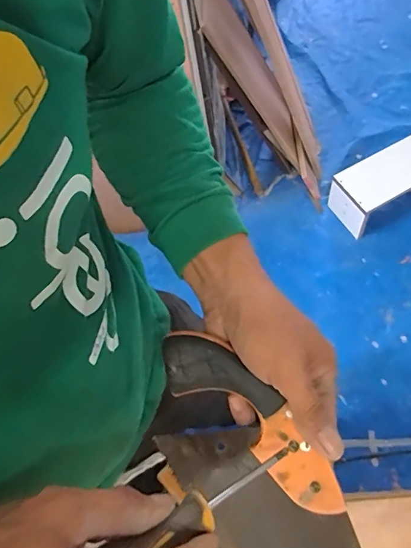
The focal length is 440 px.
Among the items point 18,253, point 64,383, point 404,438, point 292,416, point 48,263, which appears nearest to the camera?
point 18,253

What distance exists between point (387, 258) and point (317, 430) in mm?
1333

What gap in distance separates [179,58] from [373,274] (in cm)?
131.1

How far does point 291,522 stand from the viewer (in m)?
0.346

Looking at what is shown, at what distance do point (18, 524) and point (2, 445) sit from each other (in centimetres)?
4.9

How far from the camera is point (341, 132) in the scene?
1803 mm

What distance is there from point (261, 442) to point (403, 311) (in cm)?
124.6

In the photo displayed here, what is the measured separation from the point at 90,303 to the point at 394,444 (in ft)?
4.039

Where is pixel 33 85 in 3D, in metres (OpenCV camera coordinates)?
(-0.075, -0.084, 0.194)

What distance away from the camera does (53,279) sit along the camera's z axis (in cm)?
25.1

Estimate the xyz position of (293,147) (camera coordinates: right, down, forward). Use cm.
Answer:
(32.0, -46.2, 154.2)

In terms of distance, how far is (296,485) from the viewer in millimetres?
340

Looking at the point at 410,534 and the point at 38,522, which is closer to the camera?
the point at 38,522

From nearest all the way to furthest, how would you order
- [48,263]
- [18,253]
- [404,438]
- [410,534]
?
[18,253], [48,263], [410,534], [404,438]

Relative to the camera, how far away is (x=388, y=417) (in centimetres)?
130.9

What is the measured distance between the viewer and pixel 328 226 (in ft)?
5.299

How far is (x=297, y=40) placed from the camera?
2.043 m

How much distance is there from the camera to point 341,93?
1.883 m

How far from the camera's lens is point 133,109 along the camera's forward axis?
35.8cm

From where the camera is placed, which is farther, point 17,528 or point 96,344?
point 96,344

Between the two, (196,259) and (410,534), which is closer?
(196,259)

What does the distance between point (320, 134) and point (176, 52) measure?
5.293 feet

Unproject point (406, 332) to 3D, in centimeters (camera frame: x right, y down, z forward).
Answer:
(64.7, 18.2, 140.3)
